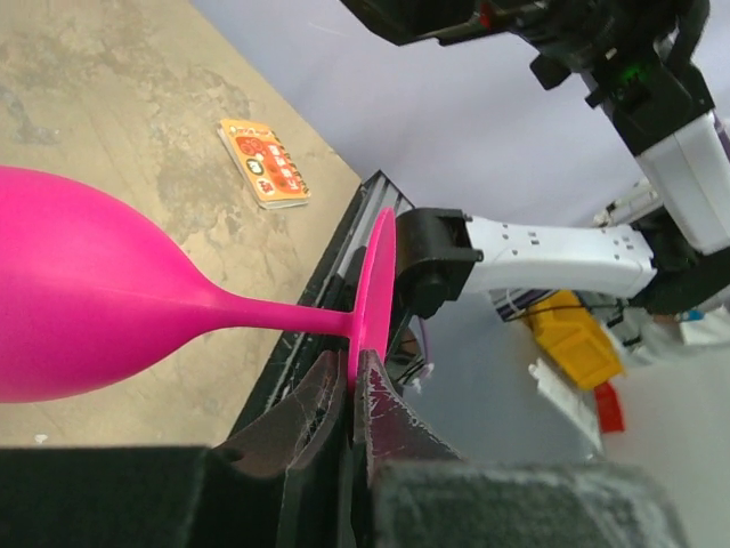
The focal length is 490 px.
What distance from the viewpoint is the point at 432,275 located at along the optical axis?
42.7 centimetres

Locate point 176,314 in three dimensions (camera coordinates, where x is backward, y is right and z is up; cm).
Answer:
(-14.9, -5.7, -1.2)

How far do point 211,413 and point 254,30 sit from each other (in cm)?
52.6

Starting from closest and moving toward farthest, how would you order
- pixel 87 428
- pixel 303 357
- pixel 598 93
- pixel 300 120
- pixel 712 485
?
pixel 87 428 < pixel 598 93 < pixel 303 357 < pixel 300 120 < pixel 712 485

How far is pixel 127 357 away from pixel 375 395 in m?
0.09

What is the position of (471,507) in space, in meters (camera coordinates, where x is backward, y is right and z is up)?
(-0.031, 0.007, -0.015)

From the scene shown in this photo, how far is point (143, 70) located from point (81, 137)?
0.14 m

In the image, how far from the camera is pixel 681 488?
222.8cm

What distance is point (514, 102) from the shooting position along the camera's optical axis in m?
0.65

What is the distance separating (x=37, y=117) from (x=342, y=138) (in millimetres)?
417

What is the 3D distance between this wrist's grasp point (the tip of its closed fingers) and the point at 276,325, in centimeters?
2.6

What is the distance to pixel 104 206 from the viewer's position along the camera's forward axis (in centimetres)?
15.3

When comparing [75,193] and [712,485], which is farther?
[712,485]

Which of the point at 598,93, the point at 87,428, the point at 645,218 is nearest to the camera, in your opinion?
the point at 87,428

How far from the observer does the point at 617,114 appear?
1.050 ft

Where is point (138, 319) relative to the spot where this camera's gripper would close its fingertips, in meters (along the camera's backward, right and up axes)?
(0.004, -0.062, 0.013)

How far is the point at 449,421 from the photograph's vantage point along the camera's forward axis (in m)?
0.55

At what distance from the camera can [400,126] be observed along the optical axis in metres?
0.70

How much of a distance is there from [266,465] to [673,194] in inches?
16.91

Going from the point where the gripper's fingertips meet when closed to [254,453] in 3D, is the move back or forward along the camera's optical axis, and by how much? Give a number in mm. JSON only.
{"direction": "back", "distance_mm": 76}

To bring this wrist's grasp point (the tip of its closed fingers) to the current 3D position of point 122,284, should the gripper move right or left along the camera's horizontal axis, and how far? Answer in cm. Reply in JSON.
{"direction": "left", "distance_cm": 6.6}

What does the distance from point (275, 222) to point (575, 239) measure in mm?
306

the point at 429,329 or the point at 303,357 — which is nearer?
the point at 303,357

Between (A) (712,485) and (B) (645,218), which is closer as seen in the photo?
(B) (645,218)

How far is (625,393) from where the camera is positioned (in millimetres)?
2915

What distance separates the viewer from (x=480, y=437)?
0.58 m

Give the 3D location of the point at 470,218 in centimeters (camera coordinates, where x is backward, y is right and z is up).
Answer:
(-46.3, 10.0, 5.2)
